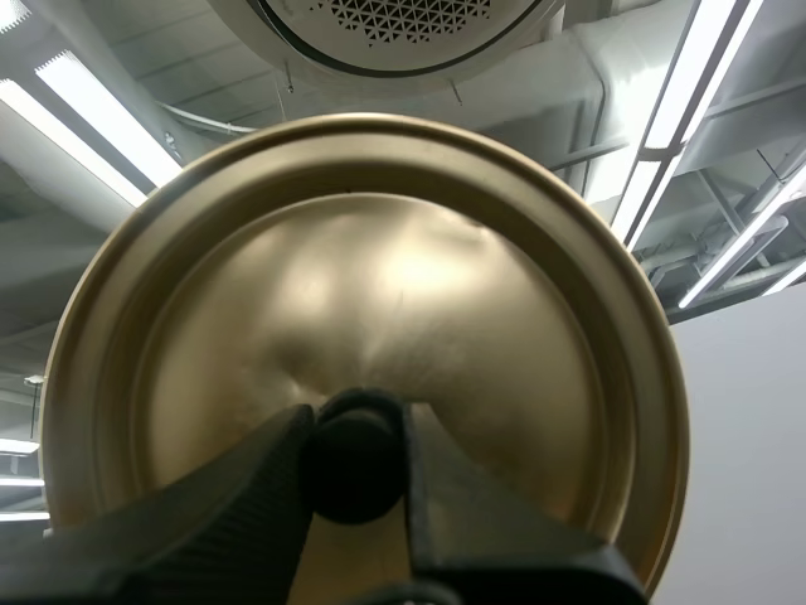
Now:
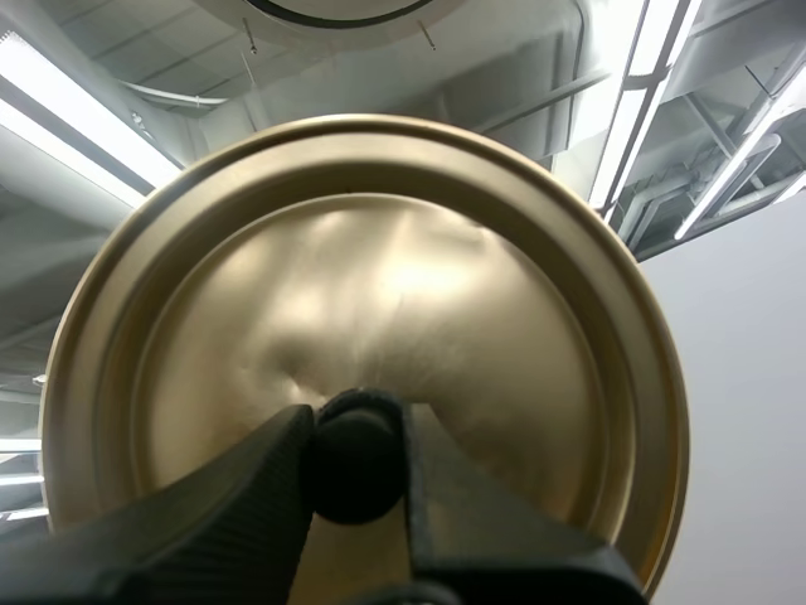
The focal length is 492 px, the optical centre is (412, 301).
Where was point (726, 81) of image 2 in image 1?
[737, 161]
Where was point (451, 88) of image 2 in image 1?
hidden
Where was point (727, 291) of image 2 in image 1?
[724, 370]
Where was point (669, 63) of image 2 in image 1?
[684, 140]
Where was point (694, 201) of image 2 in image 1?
[700, 272]
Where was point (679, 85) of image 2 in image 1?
[692, 161]
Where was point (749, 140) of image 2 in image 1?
[758, 219]
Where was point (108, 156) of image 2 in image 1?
[136, 171]
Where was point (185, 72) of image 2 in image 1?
[220, 99]
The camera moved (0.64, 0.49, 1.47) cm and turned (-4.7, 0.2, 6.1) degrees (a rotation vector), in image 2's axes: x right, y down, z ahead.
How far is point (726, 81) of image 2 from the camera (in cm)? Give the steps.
Same point in image 1: (737, 161)
Lens distortion: small
With the camera's turn undone = (737, 161) rotated by (4.7, -0.2, -6.1) degrees = (725, 82)
Disparity in x = 725 - 726 = -1 px, too small to triangulate
Estimated depth ≈ 289.1 cm
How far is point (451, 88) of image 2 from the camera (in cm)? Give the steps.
Same point in image 1: hidden, so can't triangulate
Estimated depth ≈ 226.2 cm
